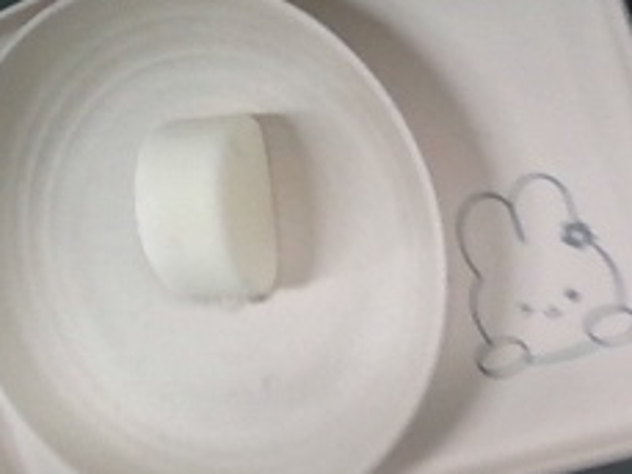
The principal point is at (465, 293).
Roughly where is the small off-white bun relative to the camera, in cm? Use x right, y down, z forward for the axes and give x, y, z.
Answer: (-8.2, -2.8, 35.1)
